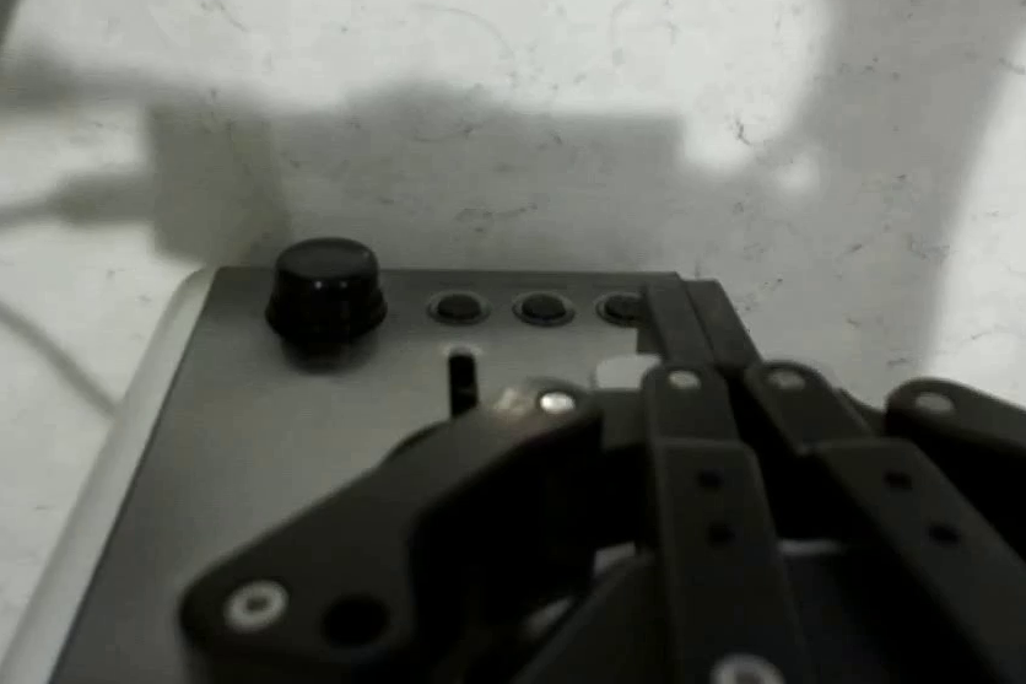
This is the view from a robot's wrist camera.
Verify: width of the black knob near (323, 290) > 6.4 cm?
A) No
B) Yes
A)
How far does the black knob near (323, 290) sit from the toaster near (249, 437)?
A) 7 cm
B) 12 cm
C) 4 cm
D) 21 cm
C)
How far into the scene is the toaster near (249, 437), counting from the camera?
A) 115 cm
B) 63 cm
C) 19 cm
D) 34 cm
C)
